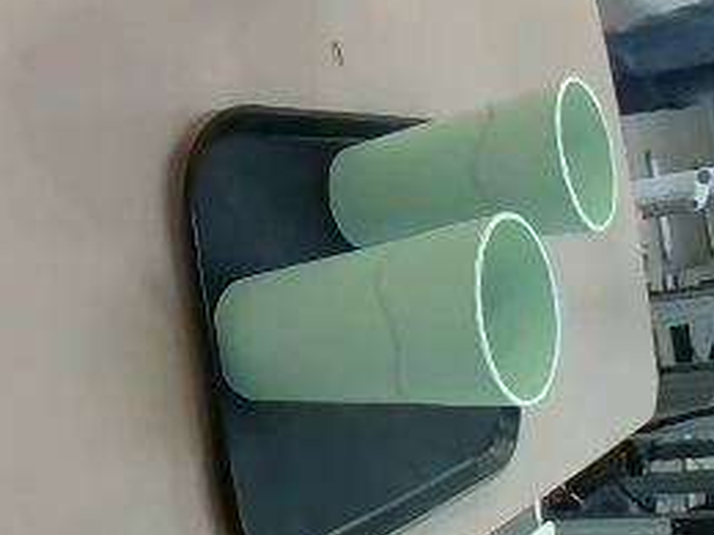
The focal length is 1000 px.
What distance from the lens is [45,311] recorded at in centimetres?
41.9

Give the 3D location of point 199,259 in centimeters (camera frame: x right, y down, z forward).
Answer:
(-7.9, -0.4, 49.3)

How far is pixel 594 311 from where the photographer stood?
965 millimetres

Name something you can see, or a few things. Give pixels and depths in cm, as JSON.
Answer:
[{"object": "tray", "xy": [325, 506], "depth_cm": 56.5}]

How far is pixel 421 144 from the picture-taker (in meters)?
0.566

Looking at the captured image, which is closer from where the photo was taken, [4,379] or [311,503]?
[4,379]

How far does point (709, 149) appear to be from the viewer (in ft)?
14.359

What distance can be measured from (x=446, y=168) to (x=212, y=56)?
0.143m

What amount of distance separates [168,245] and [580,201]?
240 mm

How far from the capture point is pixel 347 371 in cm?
45.6

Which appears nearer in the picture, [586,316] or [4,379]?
[4,379]

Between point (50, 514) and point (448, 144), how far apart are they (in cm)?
29.2

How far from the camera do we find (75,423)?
0.425m

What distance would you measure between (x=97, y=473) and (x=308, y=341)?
0.115 m

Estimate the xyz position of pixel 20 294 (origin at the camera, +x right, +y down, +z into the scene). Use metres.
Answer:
(-0.144, 0.011, 0.409)

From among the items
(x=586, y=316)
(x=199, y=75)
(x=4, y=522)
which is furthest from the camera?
(x=586, y=316)

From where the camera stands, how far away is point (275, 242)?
0.557 meters

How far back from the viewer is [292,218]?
1.879 feet
